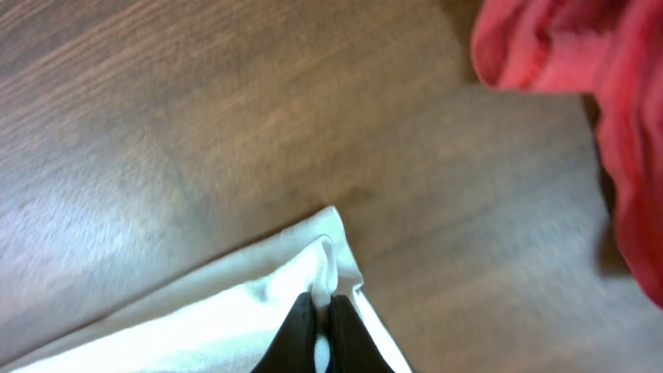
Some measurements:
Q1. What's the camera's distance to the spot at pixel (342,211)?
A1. 15.1 centimetres

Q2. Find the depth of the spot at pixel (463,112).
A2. 14.3 centimetres

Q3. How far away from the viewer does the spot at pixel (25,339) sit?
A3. 16.4 centimetres

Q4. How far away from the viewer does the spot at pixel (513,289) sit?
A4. 15.7 centimetres

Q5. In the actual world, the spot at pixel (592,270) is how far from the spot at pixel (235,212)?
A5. 16.7 centimetres

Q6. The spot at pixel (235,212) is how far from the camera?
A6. 15.2 centimetres

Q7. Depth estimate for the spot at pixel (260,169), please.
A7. 14.8 centimetres

